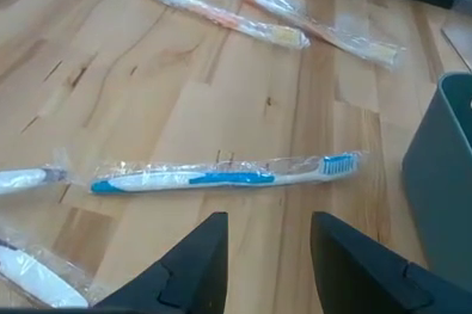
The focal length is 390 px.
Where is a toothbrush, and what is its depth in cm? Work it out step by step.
Position in the image: (337, 167)
Opposite edges: (91, 190), (357, 165)
Span in pixels = √((357 - 91)² + (190 - 165)²) = 267 px
Physical span ≈ 18.5 cm
Depth = focal length × physical span / span in pixels = 390 × 18.5 / 267 = 27.0 cm
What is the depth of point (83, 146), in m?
0.263
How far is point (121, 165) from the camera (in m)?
0.259
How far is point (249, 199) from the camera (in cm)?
26.2
